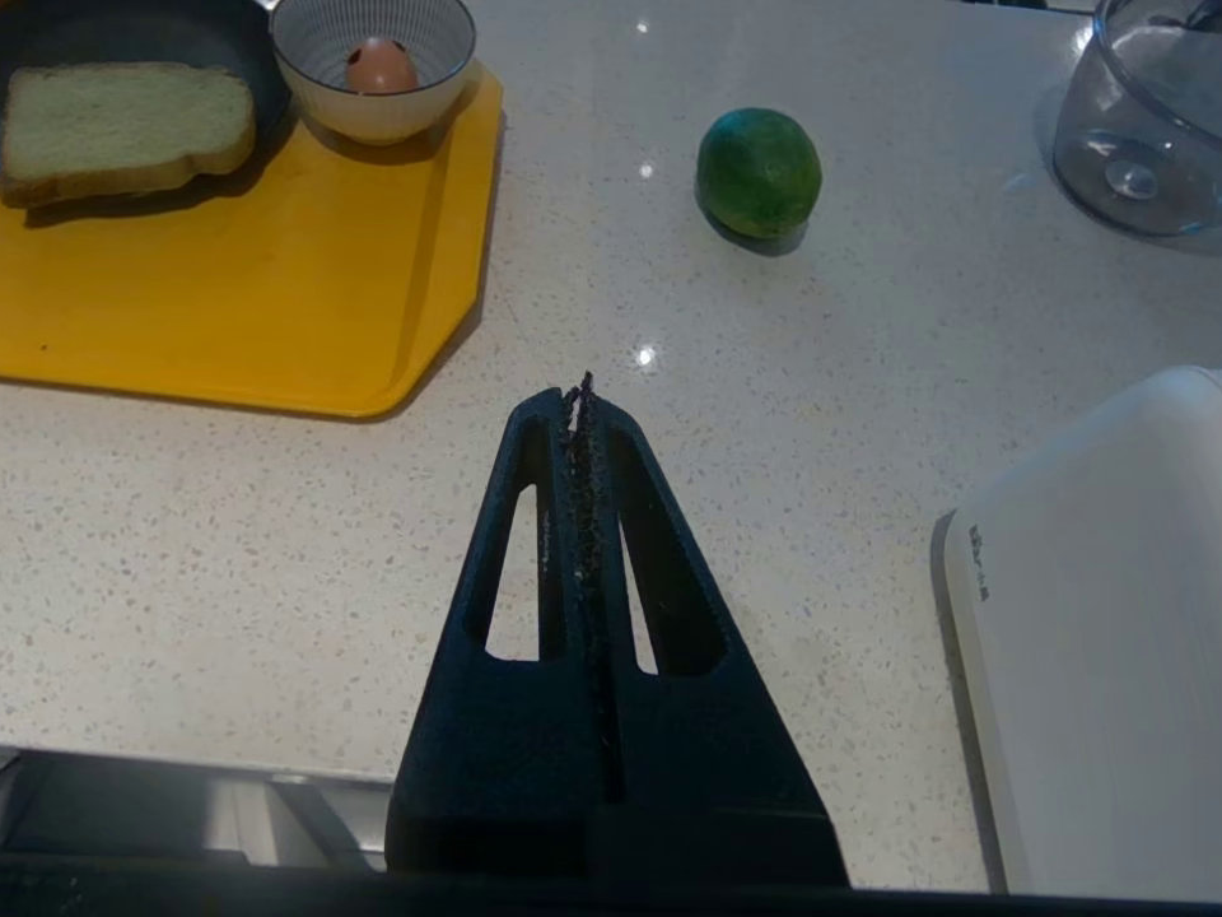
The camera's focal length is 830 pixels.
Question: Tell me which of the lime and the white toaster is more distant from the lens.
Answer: The lime is farther.

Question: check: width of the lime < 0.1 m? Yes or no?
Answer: yes

